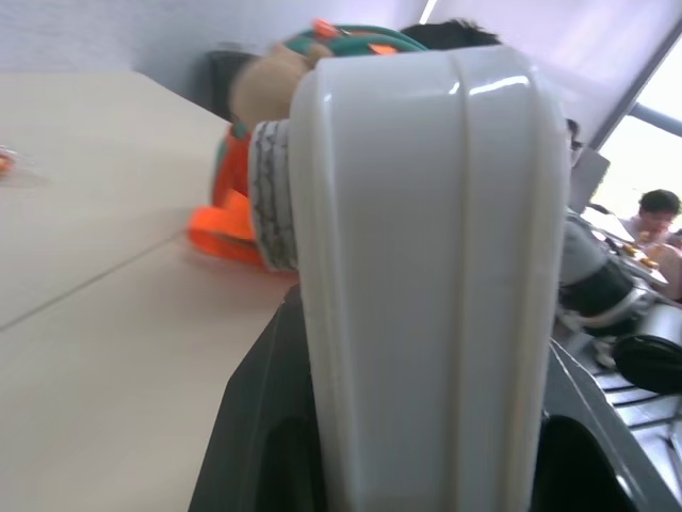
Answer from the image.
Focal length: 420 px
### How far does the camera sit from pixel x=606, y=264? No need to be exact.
Approximately 13 inches.

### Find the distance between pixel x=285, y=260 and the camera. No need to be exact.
Approximately 3 inches.

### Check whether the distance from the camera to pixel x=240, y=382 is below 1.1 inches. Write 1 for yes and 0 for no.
0

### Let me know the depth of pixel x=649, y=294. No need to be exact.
Approximately 13 inches.

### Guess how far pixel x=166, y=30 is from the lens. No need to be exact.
Approximately 32 inches.

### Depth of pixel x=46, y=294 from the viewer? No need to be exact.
Approximately 12 inches.

